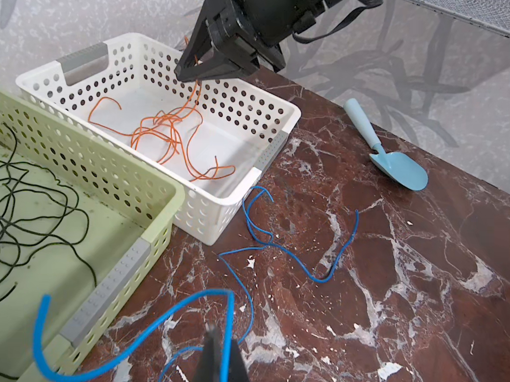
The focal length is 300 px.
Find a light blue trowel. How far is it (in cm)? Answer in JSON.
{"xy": [400, 167], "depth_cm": 48.0}
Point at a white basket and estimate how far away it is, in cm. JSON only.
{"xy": [248, 119], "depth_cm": 45.5}
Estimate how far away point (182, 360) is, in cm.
26.0
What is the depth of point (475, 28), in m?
0.491
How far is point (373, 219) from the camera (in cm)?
41.0
